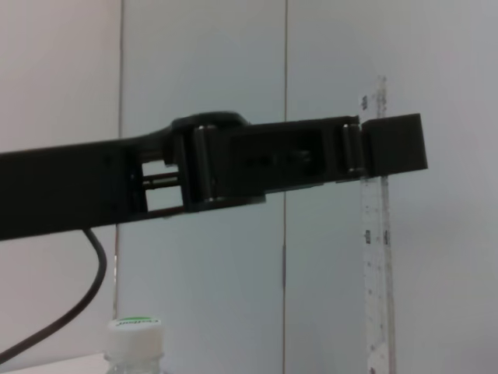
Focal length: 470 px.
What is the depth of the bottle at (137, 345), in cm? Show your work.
Real size ≈ 3.1 cm
Endpoints: (106, 345), (163, 345)
Size in pixels = 163 - 106 = 57 px
Depth = focal length * real size / size in pixels = 470 * 3.1 / 57 = 25.6 cm
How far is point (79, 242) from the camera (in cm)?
79.0
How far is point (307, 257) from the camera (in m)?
0.513
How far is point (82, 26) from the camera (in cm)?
78.9
